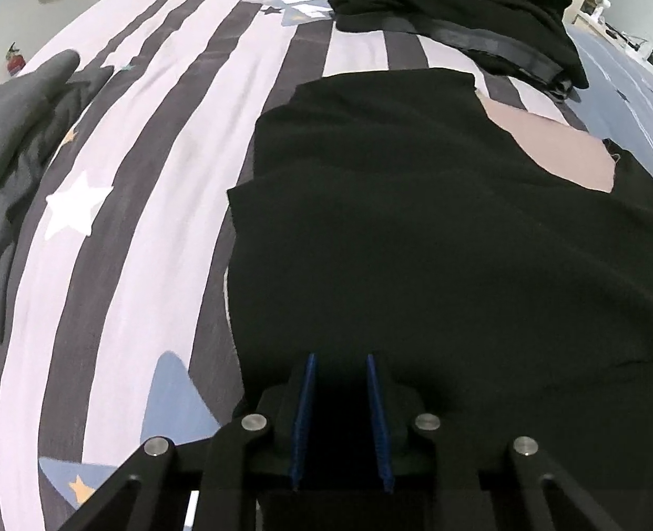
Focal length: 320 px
camera depth of the spot at pixel (x=282, y=277): 148 mm
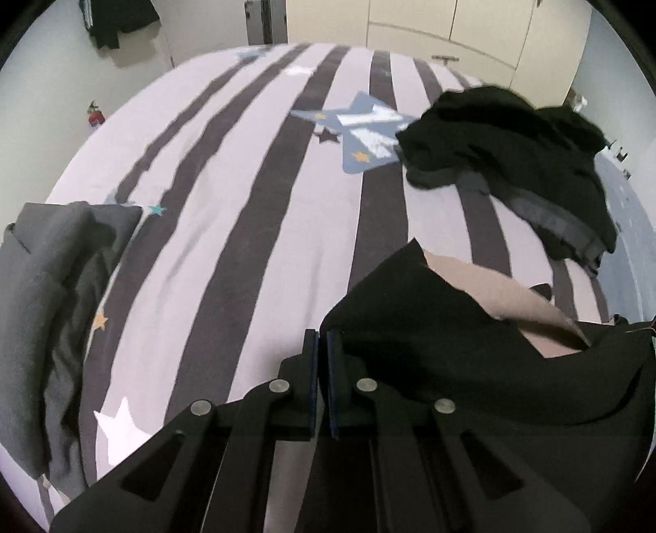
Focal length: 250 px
camera depth of the spot at pixel (x=240, y=240): 187 mm
